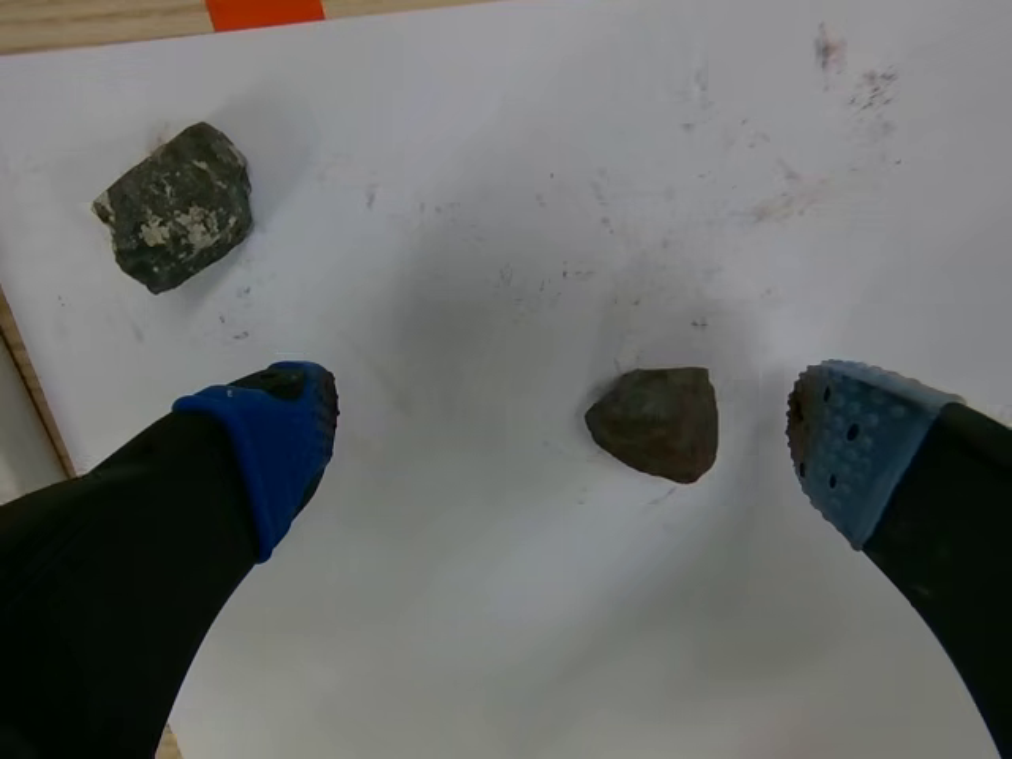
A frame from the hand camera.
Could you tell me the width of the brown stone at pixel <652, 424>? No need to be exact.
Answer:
25mm
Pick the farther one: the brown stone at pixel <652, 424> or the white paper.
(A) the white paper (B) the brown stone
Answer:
A
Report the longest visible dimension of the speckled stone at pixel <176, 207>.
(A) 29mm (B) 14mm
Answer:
A
